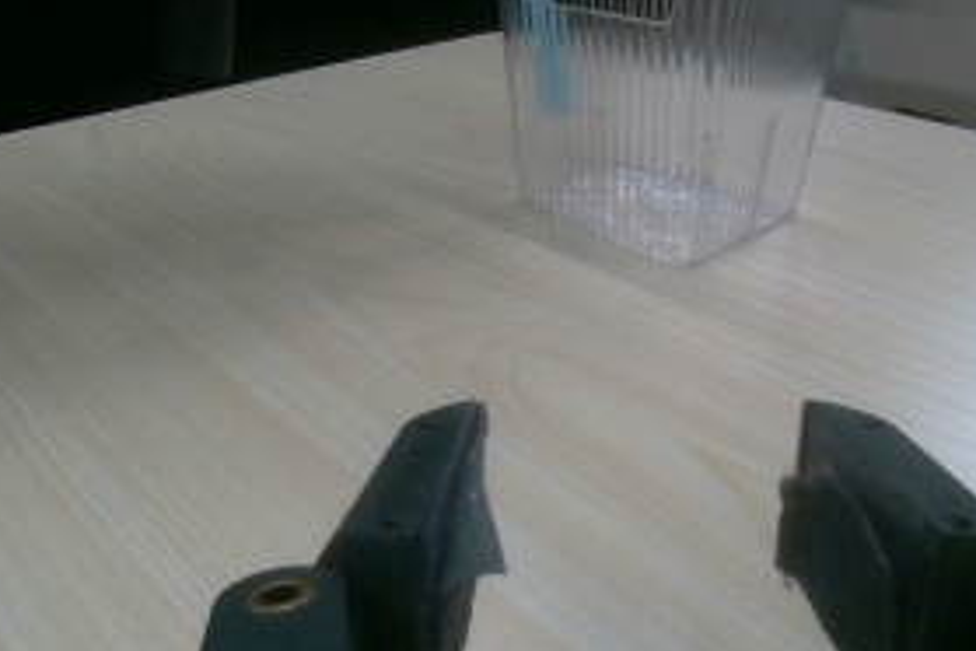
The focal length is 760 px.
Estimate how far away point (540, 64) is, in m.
0.291
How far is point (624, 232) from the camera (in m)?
0.304
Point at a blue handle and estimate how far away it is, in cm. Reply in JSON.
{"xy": [543, 50], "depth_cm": 28.6}
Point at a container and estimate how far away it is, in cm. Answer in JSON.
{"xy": [673, 113], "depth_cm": 26.0}
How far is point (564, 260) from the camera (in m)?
0.296
